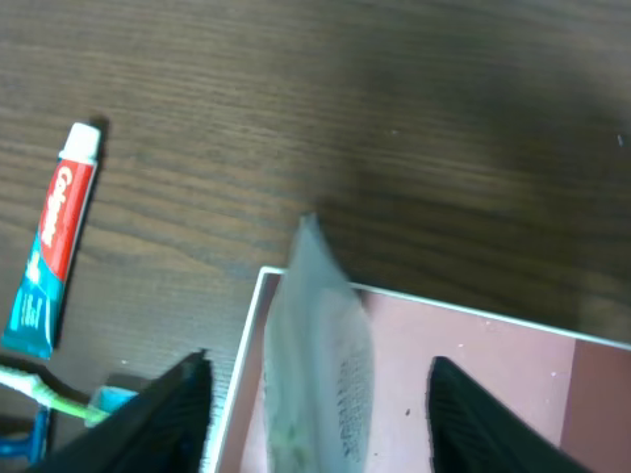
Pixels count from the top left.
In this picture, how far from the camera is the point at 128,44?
Approx. 292 mm.
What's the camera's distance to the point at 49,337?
Approx. 262 mm.
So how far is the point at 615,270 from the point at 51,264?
Approx. 352 mm.
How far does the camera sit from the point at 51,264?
Approx. 258 mm.
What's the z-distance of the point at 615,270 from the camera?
Approx. 269 mm.
